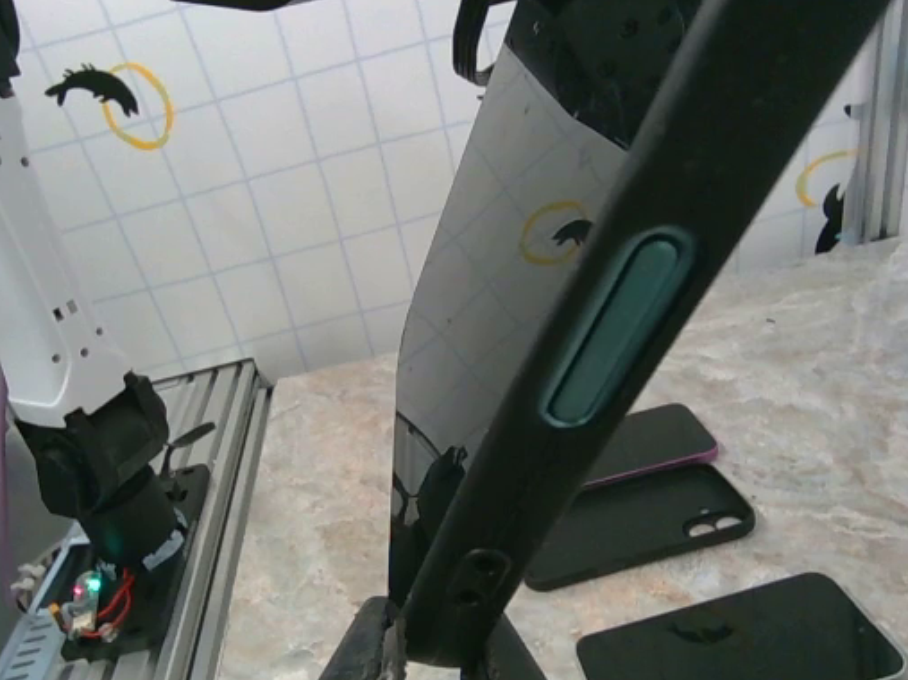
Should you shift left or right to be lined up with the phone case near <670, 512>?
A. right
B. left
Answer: A.
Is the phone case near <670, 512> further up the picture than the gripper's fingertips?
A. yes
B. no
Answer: A.
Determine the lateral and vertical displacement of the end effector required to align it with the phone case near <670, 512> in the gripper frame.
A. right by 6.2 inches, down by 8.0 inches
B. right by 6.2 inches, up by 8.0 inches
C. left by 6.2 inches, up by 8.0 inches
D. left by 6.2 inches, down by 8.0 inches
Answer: A.
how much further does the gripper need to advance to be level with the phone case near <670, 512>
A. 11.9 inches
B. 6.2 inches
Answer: A.
